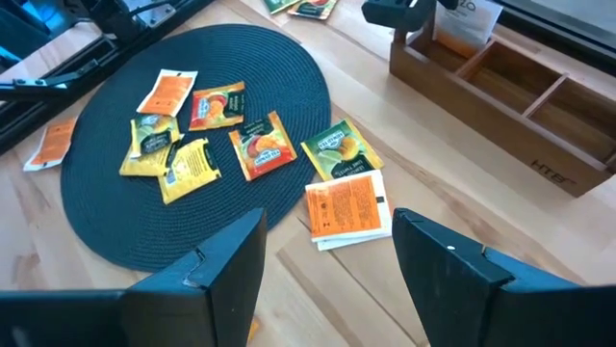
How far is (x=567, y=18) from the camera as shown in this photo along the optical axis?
373 millimetres

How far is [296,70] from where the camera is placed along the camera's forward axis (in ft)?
1.408

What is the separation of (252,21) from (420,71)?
283 millimetres

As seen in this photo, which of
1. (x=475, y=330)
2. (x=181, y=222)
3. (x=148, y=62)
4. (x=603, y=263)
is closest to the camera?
(x=475, y=330)

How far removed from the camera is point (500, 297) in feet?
0.191

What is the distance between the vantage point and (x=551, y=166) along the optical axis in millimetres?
295

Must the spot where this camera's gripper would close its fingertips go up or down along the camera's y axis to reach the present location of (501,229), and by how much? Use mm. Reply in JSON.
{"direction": "down", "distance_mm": 38}

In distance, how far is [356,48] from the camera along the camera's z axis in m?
0.429

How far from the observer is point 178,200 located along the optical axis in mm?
376

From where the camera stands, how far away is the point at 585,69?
1.155 feet

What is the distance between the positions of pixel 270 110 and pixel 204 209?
0.492 ft

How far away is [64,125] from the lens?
0.465 metres

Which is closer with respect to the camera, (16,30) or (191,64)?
(191,64)

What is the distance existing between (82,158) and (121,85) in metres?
0.128

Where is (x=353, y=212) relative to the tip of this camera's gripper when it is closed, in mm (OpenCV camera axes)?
(38, 23, 209)

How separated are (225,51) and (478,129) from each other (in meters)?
0.364

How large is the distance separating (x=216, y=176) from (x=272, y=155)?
2.92 inches

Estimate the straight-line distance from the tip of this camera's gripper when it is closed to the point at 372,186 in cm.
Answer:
22.2

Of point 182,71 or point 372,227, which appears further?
point 182,71

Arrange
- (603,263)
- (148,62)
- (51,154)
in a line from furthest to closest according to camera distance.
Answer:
(148,62)
(51,154)
(603,263)

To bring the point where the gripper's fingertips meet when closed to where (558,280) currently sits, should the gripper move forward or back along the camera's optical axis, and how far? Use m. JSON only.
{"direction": "back", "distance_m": 0.047}

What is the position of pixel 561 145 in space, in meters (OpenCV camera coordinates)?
(0.227, -0.023, 0.275)

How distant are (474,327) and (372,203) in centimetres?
25.4

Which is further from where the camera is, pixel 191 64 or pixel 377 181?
pixel 191 64

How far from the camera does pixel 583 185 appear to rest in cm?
28.1

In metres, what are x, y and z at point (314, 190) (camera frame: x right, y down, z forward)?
(0.009, 0.020, 0.339)

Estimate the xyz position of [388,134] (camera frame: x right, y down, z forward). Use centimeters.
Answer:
(9.5, -4.3, 36.4)
